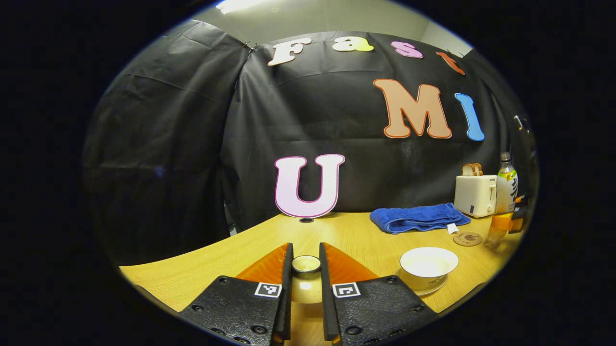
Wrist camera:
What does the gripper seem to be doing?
Reaching for or gripping a small cup-like object
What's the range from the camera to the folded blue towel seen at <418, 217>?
36.0 centimeters
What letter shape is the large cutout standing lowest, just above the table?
The letter U
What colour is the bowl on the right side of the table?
The bowl is white.
